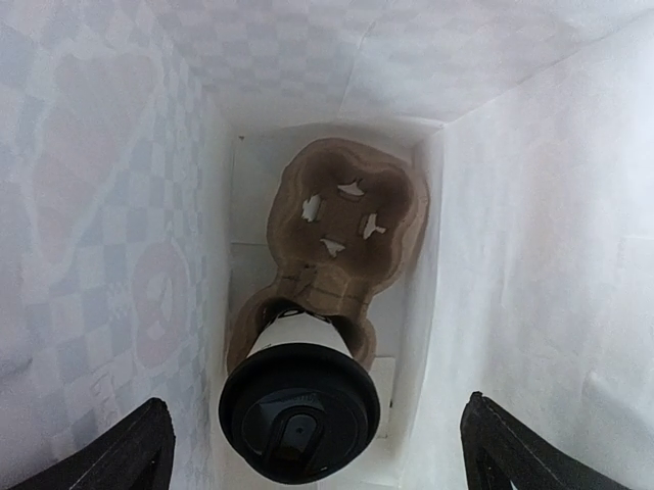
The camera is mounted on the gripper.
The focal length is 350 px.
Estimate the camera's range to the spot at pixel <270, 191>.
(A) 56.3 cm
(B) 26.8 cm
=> (B)
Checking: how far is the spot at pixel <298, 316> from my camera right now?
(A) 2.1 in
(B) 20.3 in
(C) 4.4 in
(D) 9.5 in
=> (D)
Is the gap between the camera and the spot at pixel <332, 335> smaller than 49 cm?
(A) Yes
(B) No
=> (A)
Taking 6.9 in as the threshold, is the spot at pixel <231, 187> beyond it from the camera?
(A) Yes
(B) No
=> (A)
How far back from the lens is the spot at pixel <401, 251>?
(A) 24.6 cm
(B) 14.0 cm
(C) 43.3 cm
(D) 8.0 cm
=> (A)
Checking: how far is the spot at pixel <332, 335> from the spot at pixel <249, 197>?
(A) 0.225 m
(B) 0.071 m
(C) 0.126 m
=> (C)
